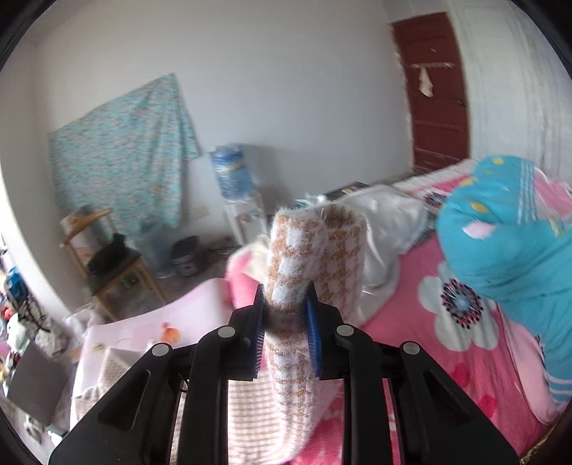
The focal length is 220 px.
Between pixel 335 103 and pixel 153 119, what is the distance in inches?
60.45

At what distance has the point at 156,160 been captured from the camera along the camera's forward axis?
1364 mm

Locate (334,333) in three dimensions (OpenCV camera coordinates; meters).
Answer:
(0.018, 0.035, 0.074)

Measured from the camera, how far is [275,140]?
1.663 m

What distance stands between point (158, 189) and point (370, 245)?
5.168 ft

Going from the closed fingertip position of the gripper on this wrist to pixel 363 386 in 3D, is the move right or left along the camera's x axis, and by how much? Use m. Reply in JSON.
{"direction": "right", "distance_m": 0.020}

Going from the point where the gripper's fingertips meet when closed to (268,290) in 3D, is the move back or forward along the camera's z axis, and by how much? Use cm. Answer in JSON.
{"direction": "back", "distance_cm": 2.7}

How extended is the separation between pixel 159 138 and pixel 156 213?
0.575m

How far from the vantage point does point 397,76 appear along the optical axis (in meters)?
1.772

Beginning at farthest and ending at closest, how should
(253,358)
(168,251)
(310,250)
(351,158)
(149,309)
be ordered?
(351,158) → (168,251) → (149,309) → (310,250) → (253,358)

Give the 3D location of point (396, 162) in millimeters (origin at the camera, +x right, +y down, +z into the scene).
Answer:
(1301, -876, 2227)

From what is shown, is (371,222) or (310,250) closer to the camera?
(310,250)

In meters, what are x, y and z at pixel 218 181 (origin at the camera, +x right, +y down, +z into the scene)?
(-0.474, -0.403, 1.506)

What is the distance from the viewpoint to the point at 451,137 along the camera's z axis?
1627mm

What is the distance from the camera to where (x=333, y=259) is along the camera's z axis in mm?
127

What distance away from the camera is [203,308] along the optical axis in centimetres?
48.8

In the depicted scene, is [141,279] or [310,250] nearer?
[310,250]

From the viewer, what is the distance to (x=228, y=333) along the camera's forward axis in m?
0.073

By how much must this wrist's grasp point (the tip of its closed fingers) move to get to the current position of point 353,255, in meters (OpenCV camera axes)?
(0.041, -0.025, 0.002)

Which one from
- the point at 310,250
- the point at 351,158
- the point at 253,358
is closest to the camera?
the point at 253,358

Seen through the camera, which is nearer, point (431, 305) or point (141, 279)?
point (431, 305)

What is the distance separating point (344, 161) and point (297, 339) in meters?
2.100

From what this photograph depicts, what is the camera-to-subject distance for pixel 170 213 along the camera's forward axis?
1535 millimetres

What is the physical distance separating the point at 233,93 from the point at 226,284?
1.496 metres

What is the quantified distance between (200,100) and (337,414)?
1809 mm

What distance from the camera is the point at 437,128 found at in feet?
5.732

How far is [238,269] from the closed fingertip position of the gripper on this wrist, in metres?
0.446
